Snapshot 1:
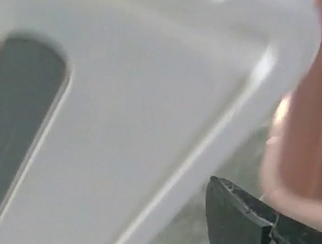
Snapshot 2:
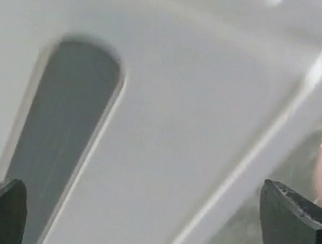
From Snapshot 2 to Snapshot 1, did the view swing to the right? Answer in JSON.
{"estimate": "yes"}
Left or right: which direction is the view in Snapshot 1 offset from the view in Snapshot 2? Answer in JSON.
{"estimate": "right"}
